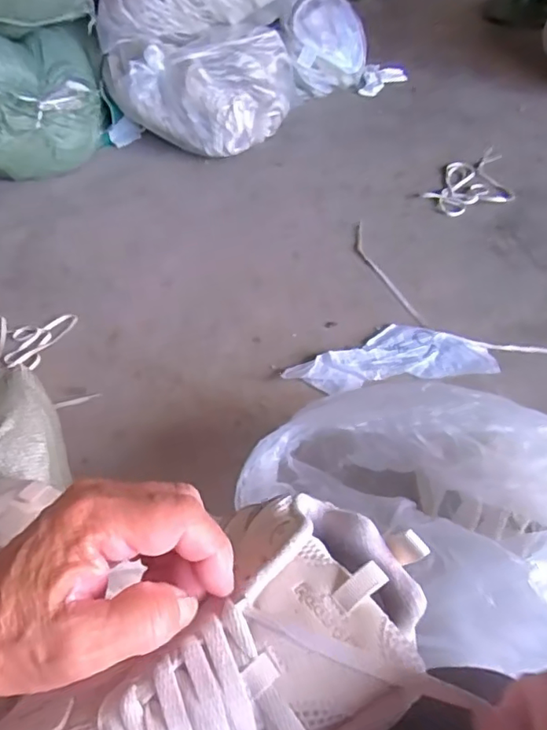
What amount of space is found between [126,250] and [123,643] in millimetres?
1063

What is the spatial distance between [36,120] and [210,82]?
1.322 ft

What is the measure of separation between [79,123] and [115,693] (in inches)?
53.82

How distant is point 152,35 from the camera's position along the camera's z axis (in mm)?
1406

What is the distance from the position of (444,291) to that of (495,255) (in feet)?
0.415

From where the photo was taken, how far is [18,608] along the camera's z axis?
0.206 m

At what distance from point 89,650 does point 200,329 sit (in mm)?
810

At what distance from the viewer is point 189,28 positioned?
140.1cm

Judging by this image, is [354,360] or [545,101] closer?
[354,360]

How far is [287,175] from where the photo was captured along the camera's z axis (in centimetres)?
131.4

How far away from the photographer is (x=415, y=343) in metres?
0.906

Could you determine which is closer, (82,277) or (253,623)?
(253,623)

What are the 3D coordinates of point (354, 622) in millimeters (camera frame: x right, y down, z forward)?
(34, 108, 236)

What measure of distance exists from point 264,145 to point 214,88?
173 millimetres

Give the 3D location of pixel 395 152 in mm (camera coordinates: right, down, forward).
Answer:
(285, -495, 1309)

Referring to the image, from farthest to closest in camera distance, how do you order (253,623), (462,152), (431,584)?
1. (462,152)
2. (431,584)
3. (253,623)

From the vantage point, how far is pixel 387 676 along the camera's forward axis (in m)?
0.224

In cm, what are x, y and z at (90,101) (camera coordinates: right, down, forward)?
(-43.5, -62.5, 133.7)

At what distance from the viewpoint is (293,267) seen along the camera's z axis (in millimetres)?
1073

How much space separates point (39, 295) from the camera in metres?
1.088

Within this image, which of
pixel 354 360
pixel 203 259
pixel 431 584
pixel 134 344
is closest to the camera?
pixel 431 584

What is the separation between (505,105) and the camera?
4.654ft

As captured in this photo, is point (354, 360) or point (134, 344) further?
point (134, 344)
